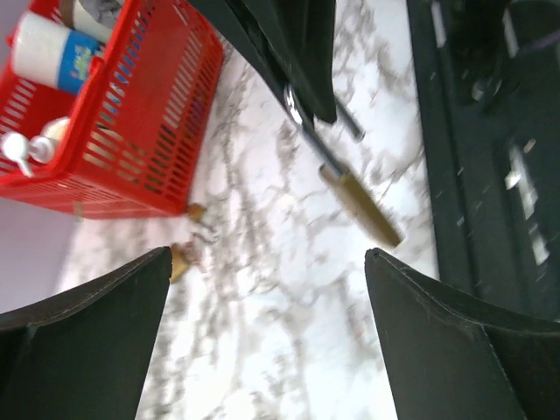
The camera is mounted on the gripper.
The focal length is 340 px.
distance camera to the point at (378, 220): 19.7cm
the point at (77, 309)–the point at (378, 220) distance: 15.6cm
measured depth of the point at (192, 58): 61.0cm
the point at (316, 348) z-depth: 41.7cm
more distant of the point at (476, 385) / the point at (199, 318): the point at (199, 318)
